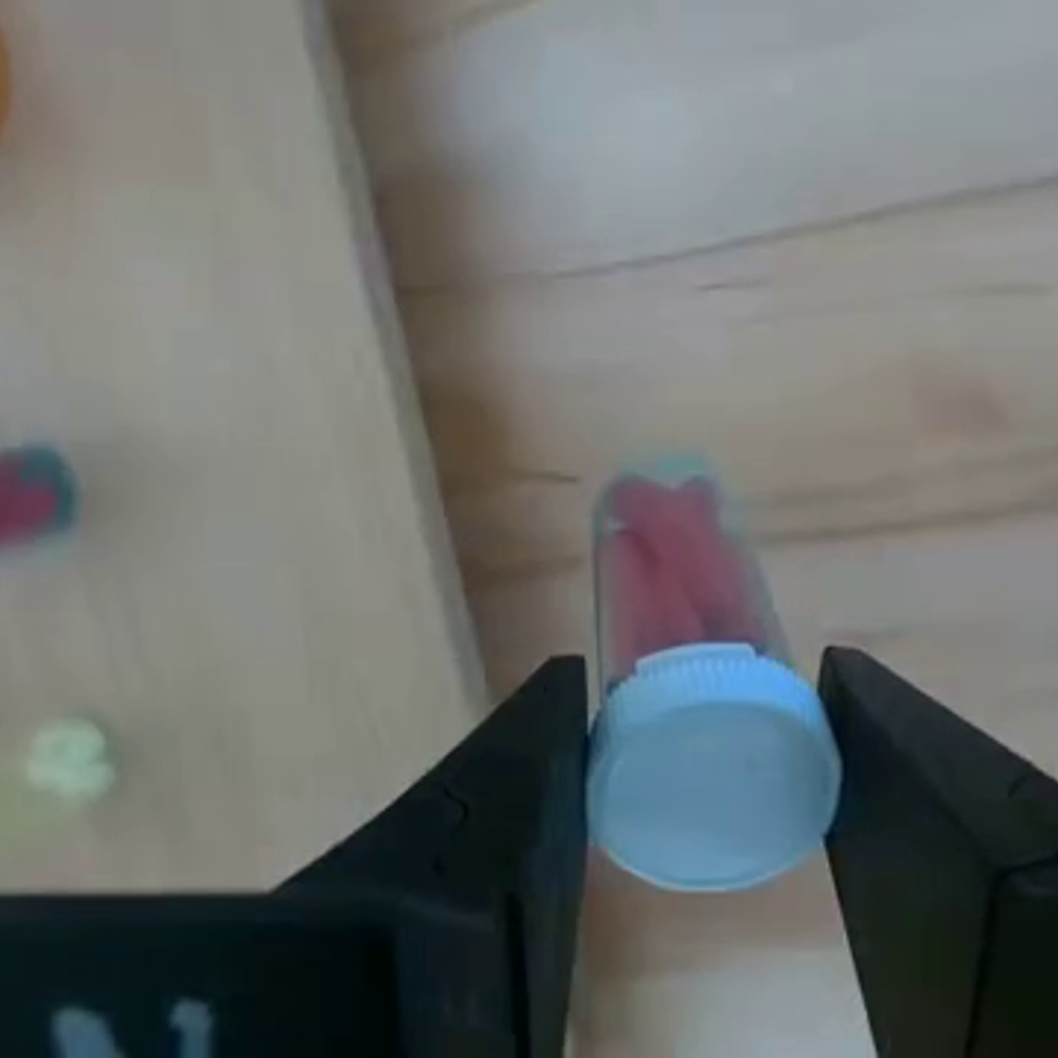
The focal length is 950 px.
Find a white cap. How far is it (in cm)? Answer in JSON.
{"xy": [712, 783], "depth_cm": 8.9}
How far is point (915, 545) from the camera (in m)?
0.226
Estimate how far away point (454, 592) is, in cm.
20.8
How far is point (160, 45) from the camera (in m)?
0.192
